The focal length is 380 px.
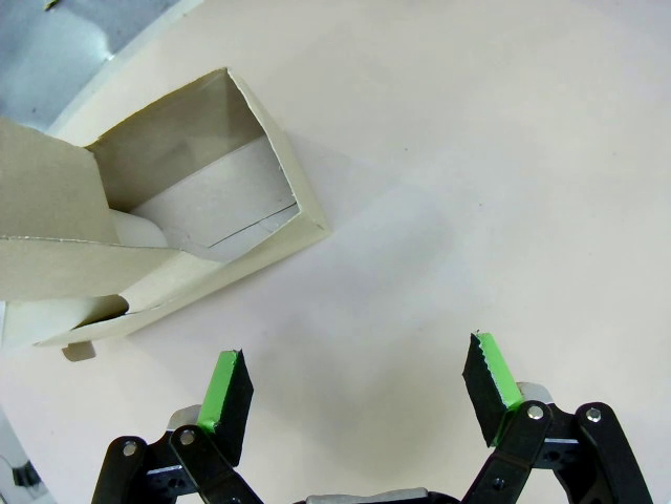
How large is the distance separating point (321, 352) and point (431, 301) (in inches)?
2.95

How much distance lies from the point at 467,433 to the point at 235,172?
23.1 centimetres

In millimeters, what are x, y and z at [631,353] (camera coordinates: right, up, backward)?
(209, -68, -205)

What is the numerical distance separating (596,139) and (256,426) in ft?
1.019

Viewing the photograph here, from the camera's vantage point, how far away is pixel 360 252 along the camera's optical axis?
9.22 inches

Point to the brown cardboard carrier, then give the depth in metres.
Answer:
(200,210), 0.250 metres

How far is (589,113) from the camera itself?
0.716 feet

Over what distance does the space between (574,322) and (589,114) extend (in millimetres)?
148

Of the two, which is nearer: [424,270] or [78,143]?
[424,270]

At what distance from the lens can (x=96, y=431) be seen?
0.253 m

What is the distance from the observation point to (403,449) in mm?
222

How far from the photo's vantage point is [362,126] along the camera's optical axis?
9.41 inches

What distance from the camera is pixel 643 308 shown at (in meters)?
0.206

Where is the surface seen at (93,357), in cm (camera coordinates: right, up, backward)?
(-19.5, -8.0, -25.7)

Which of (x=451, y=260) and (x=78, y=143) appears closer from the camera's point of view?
(x=451, y=260)

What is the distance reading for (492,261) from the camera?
22.3 centimetres

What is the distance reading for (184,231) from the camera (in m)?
0.251
